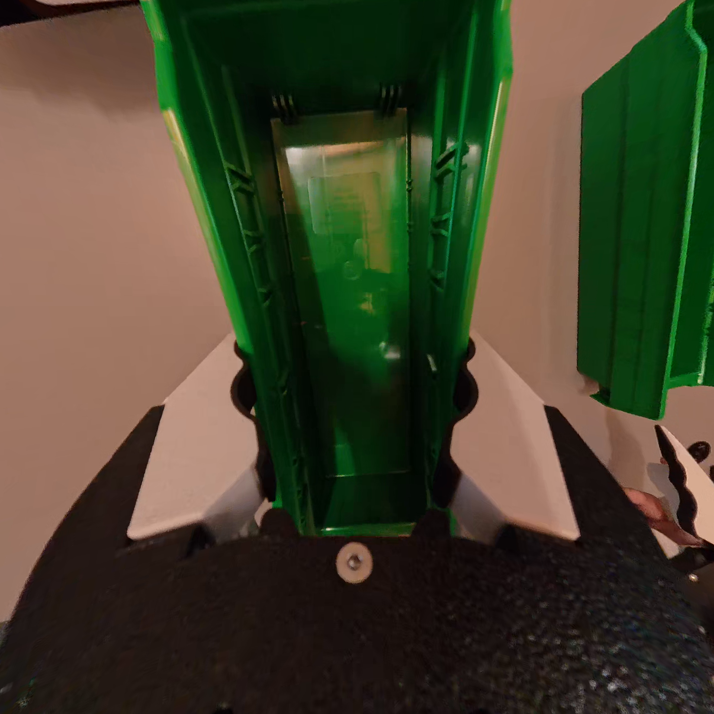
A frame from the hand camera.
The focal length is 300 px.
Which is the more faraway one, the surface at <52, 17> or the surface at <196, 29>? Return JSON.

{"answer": "surface at <52, 17>"}

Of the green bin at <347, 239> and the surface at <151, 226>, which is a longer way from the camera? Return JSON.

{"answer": "surface at <151, 226>"}

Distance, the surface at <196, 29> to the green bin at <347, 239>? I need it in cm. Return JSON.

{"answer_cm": 9.5}

